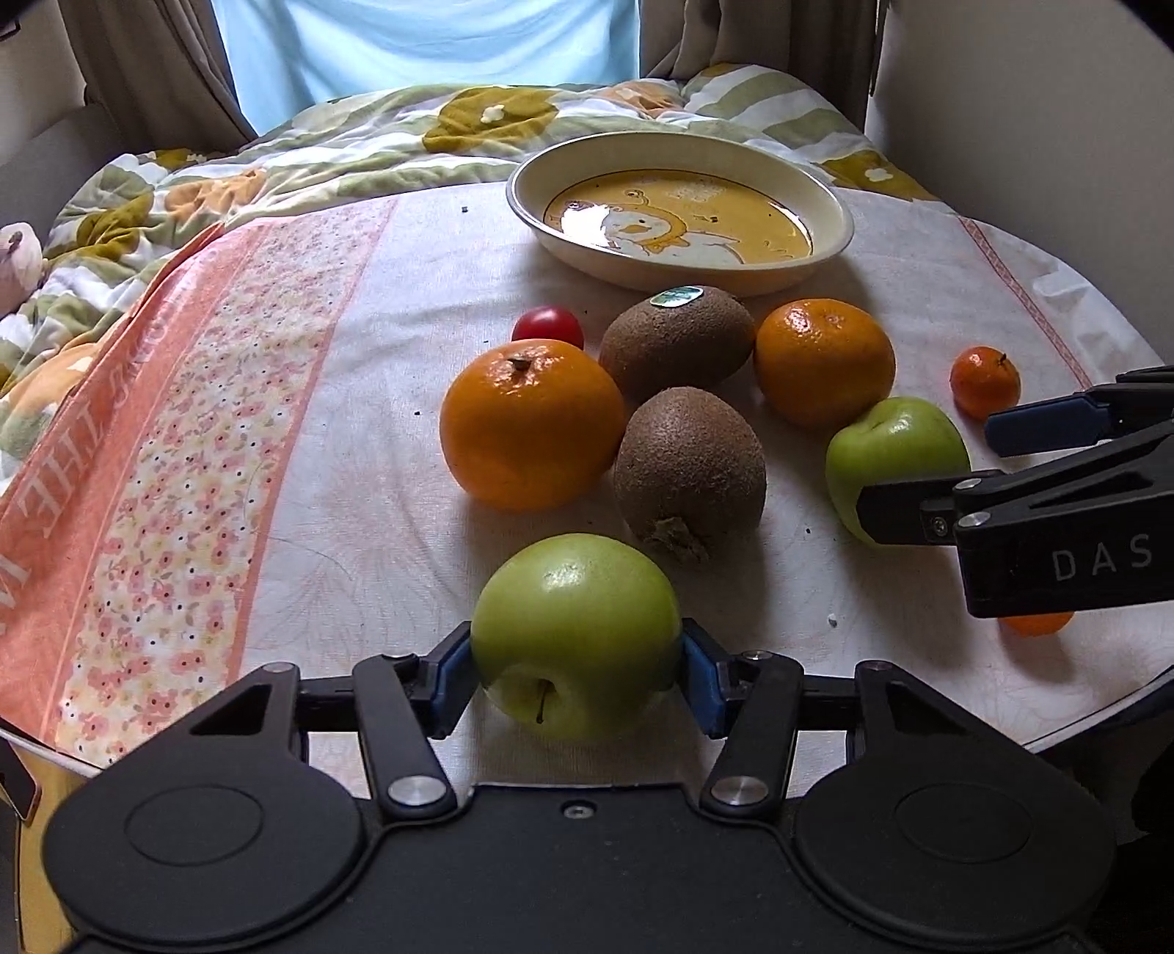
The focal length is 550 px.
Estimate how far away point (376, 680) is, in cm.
9.3
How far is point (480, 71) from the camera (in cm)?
111.5
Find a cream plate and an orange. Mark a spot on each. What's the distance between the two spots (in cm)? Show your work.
Cream plate: pixel (637, 210), depth ≈ 30.2 cm
Orange: pixel (532, 422), depth ≈ 16.0 cm
Difference in the image plane ≈ 16.8 cm
Depth difference = 30.2 - 16.0 = 14.2 cm
Distance = sqrt(difference in the image plane^2 + depth difference^2) = sqrt(16.8^2 + 14.2^2) = 22.0 cm
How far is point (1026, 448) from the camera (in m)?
0.15
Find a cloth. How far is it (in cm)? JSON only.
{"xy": [242, 485], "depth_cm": 20.5}
